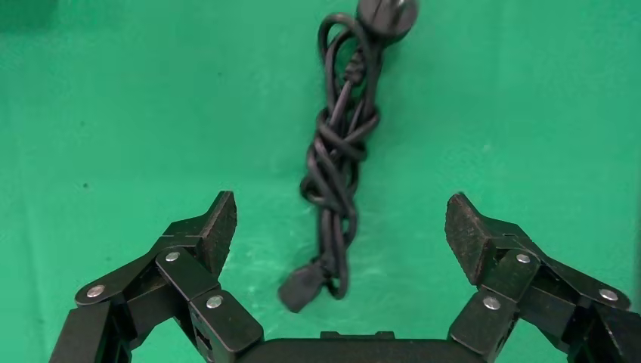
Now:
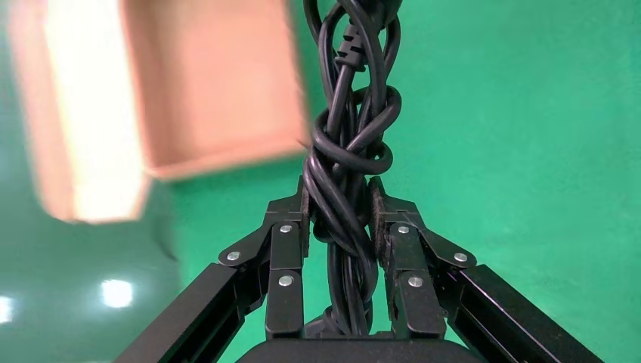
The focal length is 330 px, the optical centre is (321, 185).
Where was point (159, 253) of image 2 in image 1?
out of view
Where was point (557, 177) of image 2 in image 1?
[411, 80]
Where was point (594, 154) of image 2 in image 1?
[462, 52]
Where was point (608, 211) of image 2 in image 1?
[467, 136]
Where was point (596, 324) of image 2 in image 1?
[432, 288]
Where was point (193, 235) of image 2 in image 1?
out of view
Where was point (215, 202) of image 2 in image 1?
out of view
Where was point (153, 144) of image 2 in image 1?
out of view
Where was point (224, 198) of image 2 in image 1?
out of view
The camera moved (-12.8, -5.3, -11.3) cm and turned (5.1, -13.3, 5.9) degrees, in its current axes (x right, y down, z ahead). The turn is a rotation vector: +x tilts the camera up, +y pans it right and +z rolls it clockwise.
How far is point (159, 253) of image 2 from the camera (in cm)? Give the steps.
In image 1: out of view, so can't triangulate
Depth ~ 41.9 cm
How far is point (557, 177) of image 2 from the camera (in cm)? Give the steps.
In image 1: (411, 80)
Lens distortion: small
Without the rotation = (411, 80) rotated by (-5.1, 13.3, -5.9) degrees = (486, 90)
Disparity in y = 90 - 177 = -87 px
Pixels from centre = 90 - 185 = -95 px
Depth = (focal length * move down - pixels from centre * move ahead) / disparity = (330 * (-5.3) - (-95) * (-11.3)) / (-87) = (-1749 - 1073.5) / (-87) = -2822.5 / (-87) = 32.4 cm
